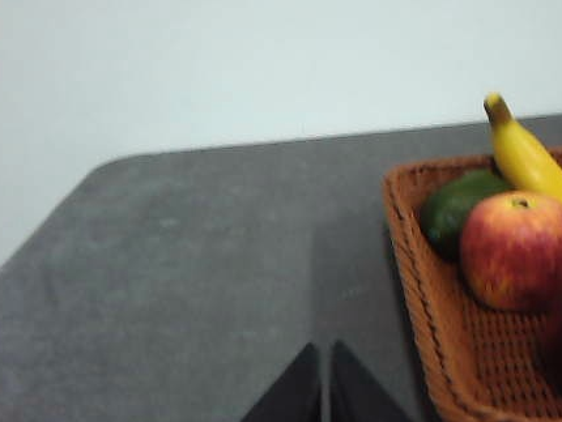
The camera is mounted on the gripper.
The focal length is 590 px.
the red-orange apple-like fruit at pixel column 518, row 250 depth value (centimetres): 33.0
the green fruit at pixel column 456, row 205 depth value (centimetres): 40.2
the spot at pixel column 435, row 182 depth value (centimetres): 46.5
